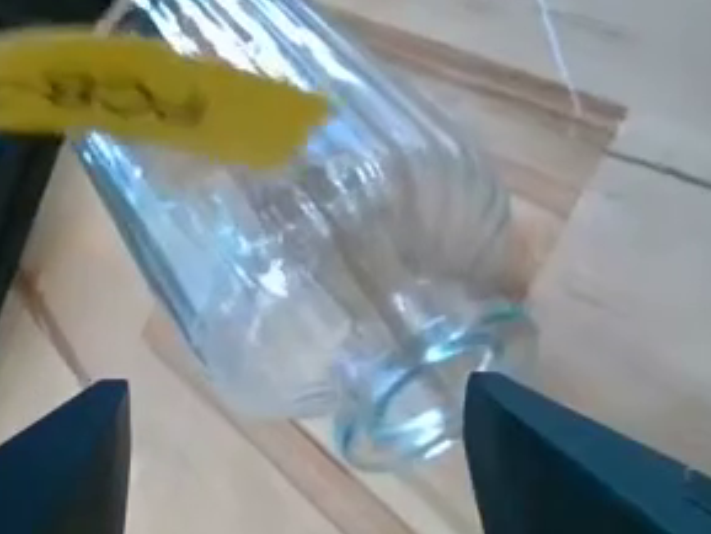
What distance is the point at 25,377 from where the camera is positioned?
264mm

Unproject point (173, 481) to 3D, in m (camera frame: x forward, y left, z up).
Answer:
(0.207, 0.049, -0.057)

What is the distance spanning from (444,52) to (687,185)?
0.058m

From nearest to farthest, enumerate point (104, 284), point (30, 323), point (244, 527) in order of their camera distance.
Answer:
point (244, 527) → point (104, 284) → point (30, 323)

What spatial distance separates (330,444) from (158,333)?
0.069 meters

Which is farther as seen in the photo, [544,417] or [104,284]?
[104,284]

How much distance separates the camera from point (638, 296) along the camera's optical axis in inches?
5.54

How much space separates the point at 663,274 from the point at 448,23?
0.069 meters

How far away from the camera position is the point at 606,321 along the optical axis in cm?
14.3

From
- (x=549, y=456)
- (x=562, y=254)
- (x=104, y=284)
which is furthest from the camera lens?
(x=104, y=284)

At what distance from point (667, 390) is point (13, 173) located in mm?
220

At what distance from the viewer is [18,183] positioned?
26.8cm

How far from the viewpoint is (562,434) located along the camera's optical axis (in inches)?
3.52

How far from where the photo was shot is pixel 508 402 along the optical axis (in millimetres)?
99

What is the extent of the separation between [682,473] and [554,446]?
0.038ft

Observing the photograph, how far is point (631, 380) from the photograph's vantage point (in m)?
0.140

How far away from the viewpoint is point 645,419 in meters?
0.137

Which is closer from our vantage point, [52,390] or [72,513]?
[72,513]

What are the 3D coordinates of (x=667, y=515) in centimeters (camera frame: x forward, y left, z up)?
(7.2, -2.6, -2.1)

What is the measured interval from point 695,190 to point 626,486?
0.245 ft

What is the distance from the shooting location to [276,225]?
4.82 inches

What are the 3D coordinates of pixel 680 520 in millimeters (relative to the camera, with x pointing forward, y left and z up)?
(71, -26, -21)

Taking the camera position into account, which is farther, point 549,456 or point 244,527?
point 244,527
